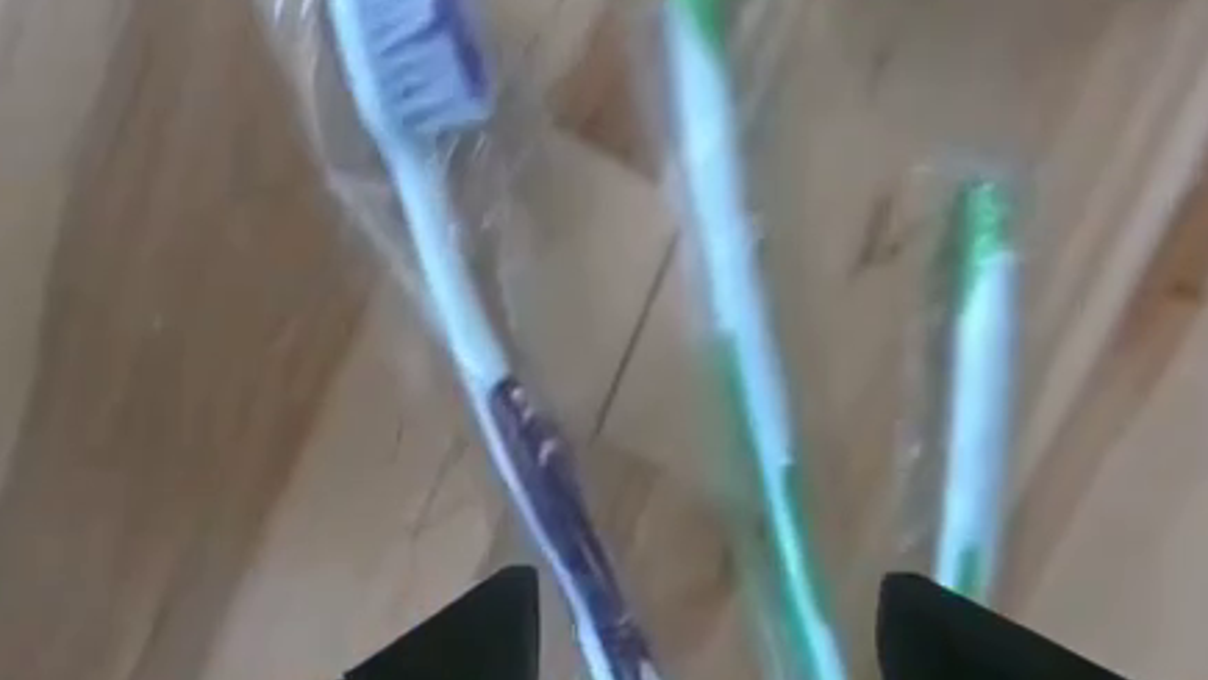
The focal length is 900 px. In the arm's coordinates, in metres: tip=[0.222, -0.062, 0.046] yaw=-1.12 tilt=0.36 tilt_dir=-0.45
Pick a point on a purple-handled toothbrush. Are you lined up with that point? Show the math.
Purple-handled toothbrush: at (509, 434)
Where the gripper would land: (613, 548)
Error right in the picture: about -0.017 m
Error up in the picture: about 0.020 m
Picture right, in the arm's axes = (cos(yaw), sin(yaw)) = (cos(-1.12), sin(-1.12)) = (0.436, -0.900)
Picture up, in the arm's axes = (-sin(yaw), cos(yaw)) = (0.900, 0.436)
Move = error right * picture right + error up * picture up = -0.017 * (0.436, -0.900) + 0.020 * (0.900, 0.436) = (0.011, 0.024) m
New position = tip + move = (0.222, -0.062) + (0.011, 0.024) = (0.233, -0.038) m
Distance to move = sqrt(0.011^2 + 0.024^2) = 0.026 m
Lined up (within 0.02 m)? 0.026 >= 0.02, so no
